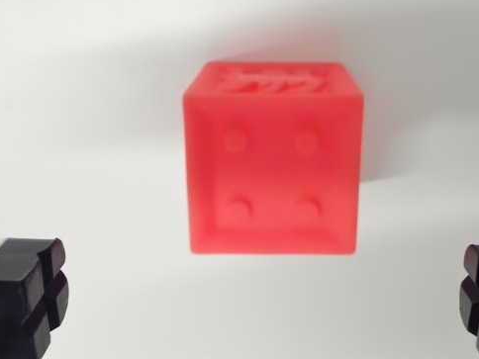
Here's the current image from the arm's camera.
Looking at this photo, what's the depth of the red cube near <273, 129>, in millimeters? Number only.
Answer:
148
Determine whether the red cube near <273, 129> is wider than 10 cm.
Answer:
No.
